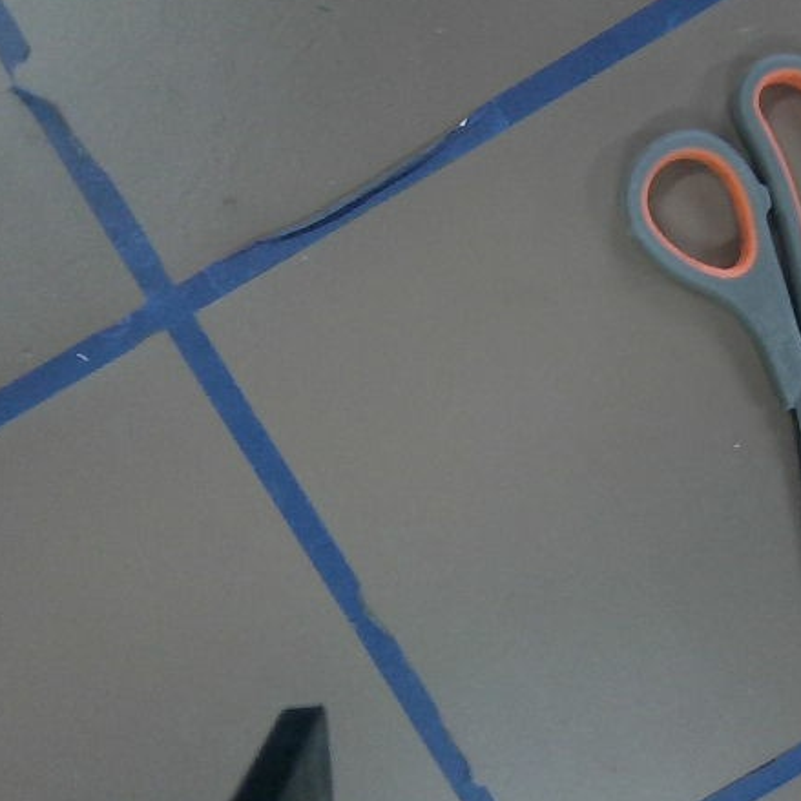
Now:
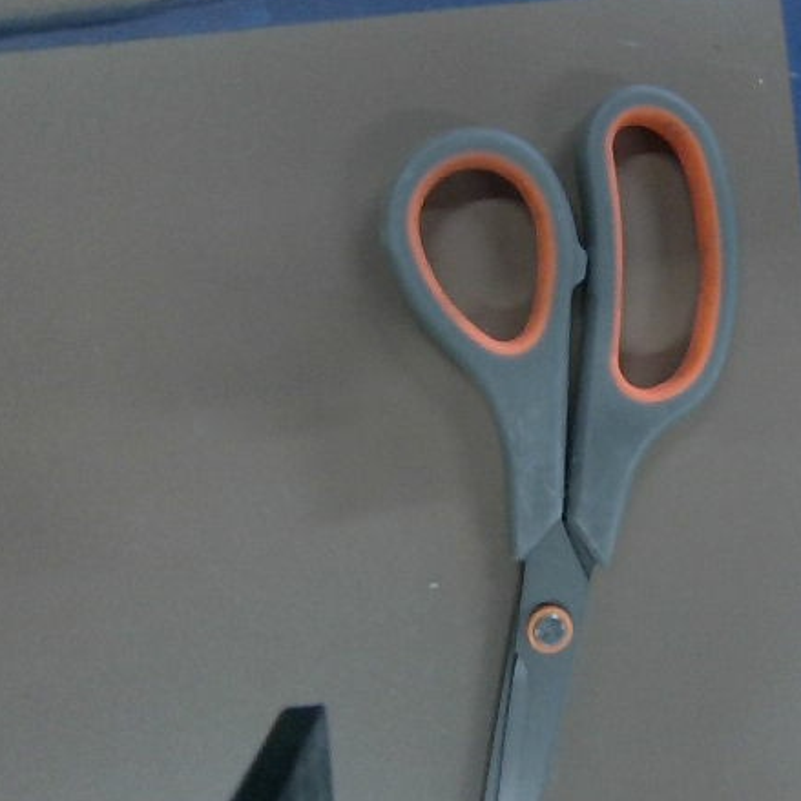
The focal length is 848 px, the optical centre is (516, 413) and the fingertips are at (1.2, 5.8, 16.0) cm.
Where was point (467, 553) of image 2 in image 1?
[752, 416]
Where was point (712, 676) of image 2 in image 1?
out of view
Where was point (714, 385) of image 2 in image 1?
out of view
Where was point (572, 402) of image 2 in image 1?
[791, 290]
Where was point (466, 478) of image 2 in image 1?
[735, 368]
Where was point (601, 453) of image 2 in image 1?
out of view
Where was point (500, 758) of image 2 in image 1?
out of view
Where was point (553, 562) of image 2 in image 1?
out of view
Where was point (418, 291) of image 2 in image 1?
[665, 257]
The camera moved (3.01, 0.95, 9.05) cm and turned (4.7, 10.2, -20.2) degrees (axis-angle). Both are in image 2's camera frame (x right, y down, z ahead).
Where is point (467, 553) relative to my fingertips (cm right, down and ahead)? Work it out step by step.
Same point in image 1: (752, 416)
Lens distortion: small
Without the rotation = (752, 416) rotated by (-4.7, -10.2, 20.2) degrees = (572, 537)
Shift in x = 572 - 467 = 105 px
Pixels from centre = 572 - 516 = 56 px
Depth = (focal length * move right - pixels from centre * move ahead) / shift = (848 * 3.01 - 56 * 9.05) / 105 = (2552.48 - 506.8) / 105 = 2045.68 / 105 = 19.5 cm
Right of the camera = (x - centre x) * depth / focal length = (467 - 516) * 19.5 / 848 = -1.1 cm
Down from the camera = (y - centre y) * depth / focal length = (553 - 413) * 19.5 / 848 = 3.2 cm
Offset = (right, down, depth) - fingertips = (-1.1, 3.2, 19.5) - (1.2, 5.8, 16.0) = (-2.3, -2.6, 3.5) cm
If I closed now, would that point be between the fingertips? no
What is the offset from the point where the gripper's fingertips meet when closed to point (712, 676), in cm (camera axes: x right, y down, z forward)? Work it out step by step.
Same point in image 1: out of view, so can't triangulate
Depth ~ 20.8 cm
Right of the camera = (x - centre x) * depth / focal length = (712 - 516) * 20.8 / 848 = 4.8 cm
Down from the camera = (y - centre y) * depth / focal length = (676 - 413) * 20.8 / 848 = 6.5 cm
Offset = (right, down, depth) - fingertips = (4.8, 6.5, 20.8) - (1.2, 5.8, 16.0) = (3.6, 0.7, 4.8) cm
If I closed now, would that point be between the fingertips? no
